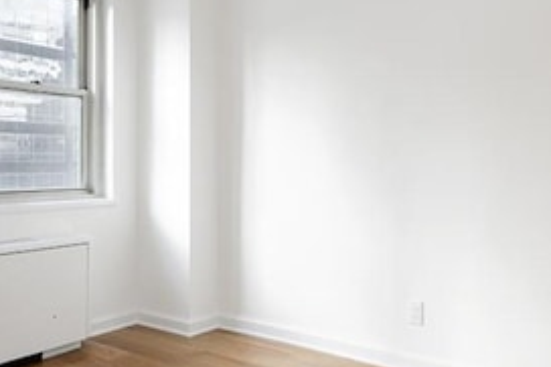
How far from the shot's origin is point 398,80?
2923 millimetres

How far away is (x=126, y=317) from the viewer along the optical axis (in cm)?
389

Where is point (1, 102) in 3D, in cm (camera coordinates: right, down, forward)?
(-163, -49, 339)

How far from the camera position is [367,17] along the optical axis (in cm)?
304

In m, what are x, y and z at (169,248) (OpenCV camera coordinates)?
(-0.71, 0.44, 3.76)

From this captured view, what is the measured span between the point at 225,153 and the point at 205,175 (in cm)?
21

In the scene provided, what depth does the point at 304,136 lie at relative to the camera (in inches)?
131

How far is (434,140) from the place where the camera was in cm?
279

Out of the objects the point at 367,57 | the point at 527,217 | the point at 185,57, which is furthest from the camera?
the point at 185,57

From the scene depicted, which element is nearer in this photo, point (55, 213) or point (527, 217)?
point (527, 217)

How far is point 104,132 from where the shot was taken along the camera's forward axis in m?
3.87

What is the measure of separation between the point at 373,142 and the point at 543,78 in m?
0.96

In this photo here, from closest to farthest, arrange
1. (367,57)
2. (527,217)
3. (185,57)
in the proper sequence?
(527,217) < (367,57) < (185,57)

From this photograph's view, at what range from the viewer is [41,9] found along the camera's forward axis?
361cm

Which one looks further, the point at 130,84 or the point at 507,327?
the point at 130,84

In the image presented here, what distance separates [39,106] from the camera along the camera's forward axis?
3.59 meters

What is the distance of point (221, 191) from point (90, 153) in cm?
95

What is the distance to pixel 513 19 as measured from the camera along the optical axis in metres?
2.51

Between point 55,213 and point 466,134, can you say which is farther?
point 55,213

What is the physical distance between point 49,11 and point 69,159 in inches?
38.4

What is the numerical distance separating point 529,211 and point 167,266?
7.85 feet

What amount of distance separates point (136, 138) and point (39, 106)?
0.66 meters

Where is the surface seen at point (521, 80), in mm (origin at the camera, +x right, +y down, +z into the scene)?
(1197, -501, 2489)
